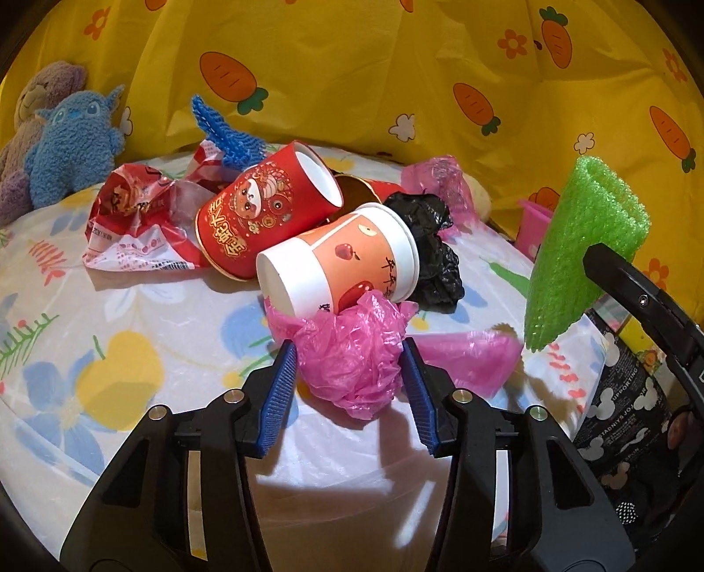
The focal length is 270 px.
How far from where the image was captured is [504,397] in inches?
5.79

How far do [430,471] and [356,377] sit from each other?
0.227 feet

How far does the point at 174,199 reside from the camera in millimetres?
178

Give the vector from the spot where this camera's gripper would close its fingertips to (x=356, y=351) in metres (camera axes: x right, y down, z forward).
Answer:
(0.003, -0.007, -0.029)

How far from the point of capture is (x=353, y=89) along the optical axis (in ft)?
1.276

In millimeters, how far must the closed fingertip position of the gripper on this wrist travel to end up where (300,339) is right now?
30

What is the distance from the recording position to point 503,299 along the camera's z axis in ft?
0.798

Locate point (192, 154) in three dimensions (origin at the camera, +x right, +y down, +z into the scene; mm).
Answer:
(-278, -224, 378)

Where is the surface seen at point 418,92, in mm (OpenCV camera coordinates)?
(141, -379, 429)

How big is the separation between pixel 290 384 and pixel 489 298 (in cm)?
21.6

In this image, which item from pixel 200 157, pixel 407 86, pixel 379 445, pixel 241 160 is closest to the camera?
pixel 379 445

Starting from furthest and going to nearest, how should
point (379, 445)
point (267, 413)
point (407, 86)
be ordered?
point (407, 86) > point (379, 445) > point (267, 413)

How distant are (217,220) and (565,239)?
0.198 meters

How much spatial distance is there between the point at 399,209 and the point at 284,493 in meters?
0.191

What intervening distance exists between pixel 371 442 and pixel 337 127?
0.506 m

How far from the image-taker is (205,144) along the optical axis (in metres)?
0.216

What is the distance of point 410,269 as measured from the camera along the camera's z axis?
15.7cm

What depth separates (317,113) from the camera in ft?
1.402

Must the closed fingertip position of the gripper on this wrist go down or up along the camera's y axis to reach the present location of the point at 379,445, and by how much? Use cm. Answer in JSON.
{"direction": "down", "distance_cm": 4.7}

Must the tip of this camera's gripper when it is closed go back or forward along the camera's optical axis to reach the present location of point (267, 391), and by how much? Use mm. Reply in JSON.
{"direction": "back", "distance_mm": 51}

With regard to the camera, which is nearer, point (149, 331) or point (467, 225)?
point (149, 331)

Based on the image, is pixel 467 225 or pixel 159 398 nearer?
pixel 159 398

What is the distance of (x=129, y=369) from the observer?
107 millimetres

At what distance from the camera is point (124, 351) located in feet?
0.374

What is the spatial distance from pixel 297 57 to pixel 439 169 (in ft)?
1.078

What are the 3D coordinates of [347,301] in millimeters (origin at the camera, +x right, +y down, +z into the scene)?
(-1, 11, 138)

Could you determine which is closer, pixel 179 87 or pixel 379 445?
pixel 379 445
